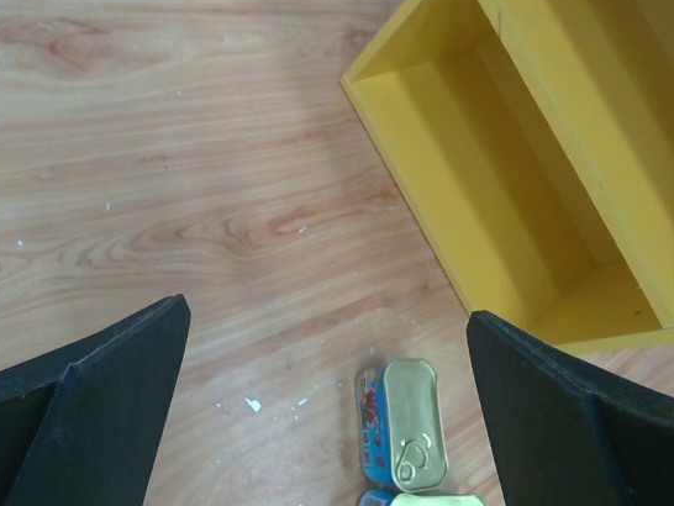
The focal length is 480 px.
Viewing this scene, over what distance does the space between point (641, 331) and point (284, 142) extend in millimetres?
344

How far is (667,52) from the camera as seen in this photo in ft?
1.56

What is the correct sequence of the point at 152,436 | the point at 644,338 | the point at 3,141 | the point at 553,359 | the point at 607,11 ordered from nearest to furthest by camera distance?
the point at 553,359
the point at 152,436
the point at 3,141
the point at 644,338
the point at 607,11

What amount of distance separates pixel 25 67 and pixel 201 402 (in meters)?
0.29

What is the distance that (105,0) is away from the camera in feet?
1.36

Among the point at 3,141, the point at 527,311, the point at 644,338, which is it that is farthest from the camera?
the point at 527,311

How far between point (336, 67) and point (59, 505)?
1.666 feet

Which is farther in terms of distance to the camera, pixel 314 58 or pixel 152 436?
pixel 314 58

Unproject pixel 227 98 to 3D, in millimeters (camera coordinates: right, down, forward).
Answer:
(-102, -144, 447)

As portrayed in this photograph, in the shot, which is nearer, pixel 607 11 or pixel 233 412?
pixel 233 412

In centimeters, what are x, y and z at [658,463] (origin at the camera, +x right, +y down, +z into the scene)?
(4.3, 2.8, 6.4)

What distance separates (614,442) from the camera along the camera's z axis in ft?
0.24

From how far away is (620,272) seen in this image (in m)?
0.55

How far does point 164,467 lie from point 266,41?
0.40 m

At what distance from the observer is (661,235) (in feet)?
1.23

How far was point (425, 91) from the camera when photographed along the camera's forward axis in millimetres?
559

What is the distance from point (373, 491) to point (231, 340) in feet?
0.55

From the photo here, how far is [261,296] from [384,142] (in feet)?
0.71

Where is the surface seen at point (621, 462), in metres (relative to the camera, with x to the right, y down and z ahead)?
(0.043, 0.031, 0.072)

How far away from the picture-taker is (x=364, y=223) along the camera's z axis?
18.93 inches

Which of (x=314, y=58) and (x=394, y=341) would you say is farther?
(x=314, y=58)

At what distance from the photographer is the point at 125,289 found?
14.05 inches

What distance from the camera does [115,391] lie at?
10.0cm
